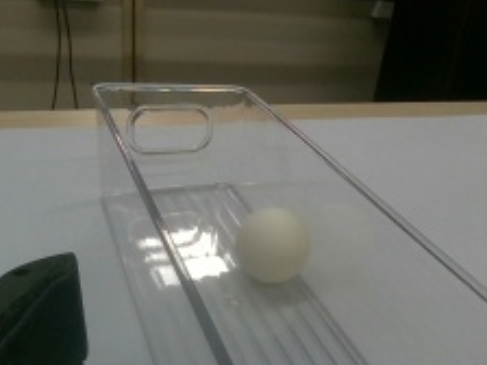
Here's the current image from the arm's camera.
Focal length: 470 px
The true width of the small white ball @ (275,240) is 41 millimeters.
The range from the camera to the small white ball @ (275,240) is 252 millimeters.
